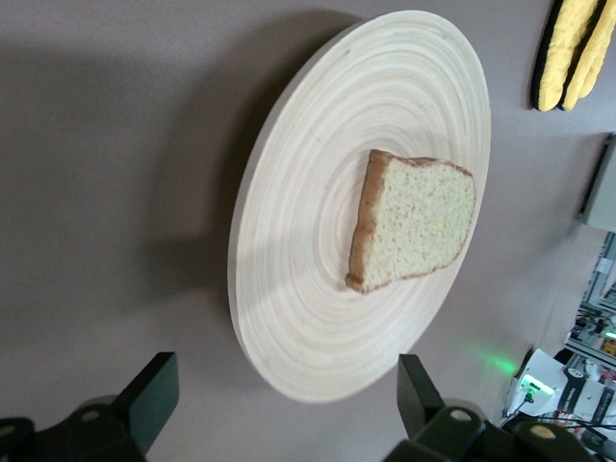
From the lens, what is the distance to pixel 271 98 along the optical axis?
23.4 centimetres

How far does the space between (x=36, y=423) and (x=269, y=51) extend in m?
0.24

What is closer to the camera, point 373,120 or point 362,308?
point 373,120

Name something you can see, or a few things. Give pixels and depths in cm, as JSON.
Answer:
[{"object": "plate", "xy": [308, 288], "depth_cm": 28.1}, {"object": "bread", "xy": [419, 221], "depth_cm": 33.3}]

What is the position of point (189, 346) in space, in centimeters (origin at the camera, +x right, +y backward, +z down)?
(-8.1, -24.8, 7.4)

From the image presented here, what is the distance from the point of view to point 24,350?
0.588 ft

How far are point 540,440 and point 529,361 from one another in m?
1.22

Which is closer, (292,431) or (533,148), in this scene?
(292,431)

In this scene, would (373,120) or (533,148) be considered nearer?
(373,120)

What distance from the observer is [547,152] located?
636 millimetres

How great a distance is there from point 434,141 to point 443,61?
74 mm

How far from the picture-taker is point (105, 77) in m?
0.17

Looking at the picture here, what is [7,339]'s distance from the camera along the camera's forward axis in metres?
0.17

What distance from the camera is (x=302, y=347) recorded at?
0.28 metres

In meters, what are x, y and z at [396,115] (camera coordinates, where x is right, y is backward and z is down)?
(0.066, -0.290, -0.094)

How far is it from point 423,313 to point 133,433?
33.8cm

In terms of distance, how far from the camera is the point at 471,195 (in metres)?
0.36

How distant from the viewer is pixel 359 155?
0.28 m
